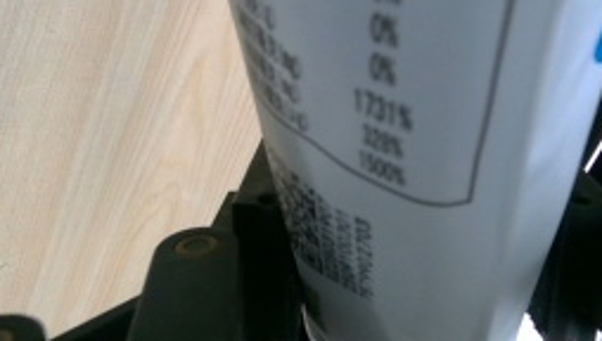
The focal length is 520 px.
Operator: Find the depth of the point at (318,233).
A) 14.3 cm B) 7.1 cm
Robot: B
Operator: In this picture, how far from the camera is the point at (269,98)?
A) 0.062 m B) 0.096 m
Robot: A
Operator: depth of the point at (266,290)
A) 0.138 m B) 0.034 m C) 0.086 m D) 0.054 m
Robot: C
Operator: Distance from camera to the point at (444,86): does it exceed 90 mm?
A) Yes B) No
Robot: B
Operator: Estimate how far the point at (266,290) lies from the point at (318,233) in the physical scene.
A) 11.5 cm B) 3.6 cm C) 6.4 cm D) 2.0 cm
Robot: D
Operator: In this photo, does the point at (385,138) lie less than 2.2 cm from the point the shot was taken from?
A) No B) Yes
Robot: A
